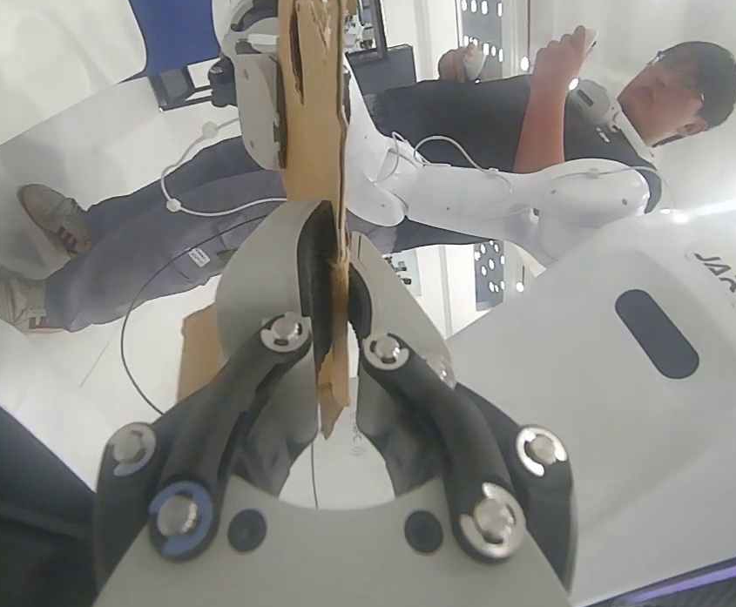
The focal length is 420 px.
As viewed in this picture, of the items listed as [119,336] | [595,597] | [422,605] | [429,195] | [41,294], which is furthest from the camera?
[119,336]

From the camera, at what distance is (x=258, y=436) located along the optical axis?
0.080m

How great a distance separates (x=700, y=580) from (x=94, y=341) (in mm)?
1436

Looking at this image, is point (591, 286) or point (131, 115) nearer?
point (591, 286)

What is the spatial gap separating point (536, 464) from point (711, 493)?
23.1 cm

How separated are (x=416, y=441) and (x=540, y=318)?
0.301 meters

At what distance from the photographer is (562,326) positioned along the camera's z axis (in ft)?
1.089

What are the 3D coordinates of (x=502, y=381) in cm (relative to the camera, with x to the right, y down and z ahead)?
(10.2, 5.9, 33.5)

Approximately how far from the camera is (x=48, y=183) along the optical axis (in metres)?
1.049

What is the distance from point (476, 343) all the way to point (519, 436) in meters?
0.310

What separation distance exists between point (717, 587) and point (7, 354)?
0.788m

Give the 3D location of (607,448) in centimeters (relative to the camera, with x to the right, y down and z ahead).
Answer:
(14.3, 8.7, 26.8)

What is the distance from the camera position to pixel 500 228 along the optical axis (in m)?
0.548

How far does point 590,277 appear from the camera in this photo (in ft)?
1.109

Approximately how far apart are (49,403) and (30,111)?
1.599 feet

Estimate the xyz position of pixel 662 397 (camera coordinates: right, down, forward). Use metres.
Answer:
(0.175, 0.056, 0.262)

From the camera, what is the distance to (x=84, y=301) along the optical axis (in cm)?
92.0

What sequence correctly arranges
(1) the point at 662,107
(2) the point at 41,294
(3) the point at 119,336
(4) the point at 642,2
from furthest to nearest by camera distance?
(4) the point at 642,2 → (3) the point at 119,336 → (2) the point at 41,294 → (1) the point at 662,107

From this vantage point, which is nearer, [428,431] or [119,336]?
[428,431]

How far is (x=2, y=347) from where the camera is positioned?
56.0 centimetres

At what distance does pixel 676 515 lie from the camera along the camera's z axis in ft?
0.792

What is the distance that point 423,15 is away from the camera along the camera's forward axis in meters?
4.984

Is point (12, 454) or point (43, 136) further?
point (43, 136)
